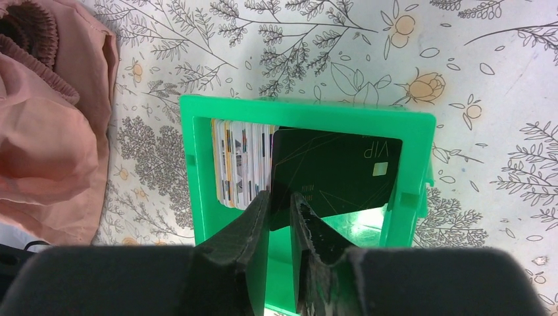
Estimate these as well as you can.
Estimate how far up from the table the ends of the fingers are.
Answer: Roughly 70 mm
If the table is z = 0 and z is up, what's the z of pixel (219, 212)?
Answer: Roughly 69 mm
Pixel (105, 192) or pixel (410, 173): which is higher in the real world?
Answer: Pixel (410, 173)
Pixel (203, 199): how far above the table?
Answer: Roughly 77 mm
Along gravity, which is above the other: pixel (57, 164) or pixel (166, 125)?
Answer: Pixel (57, 164)
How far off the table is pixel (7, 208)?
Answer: Roughly 49 mm
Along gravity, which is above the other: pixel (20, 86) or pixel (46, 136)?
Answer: Pixel (20, 86)
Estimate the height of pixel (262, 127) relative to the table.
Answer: Roughly 71 mm
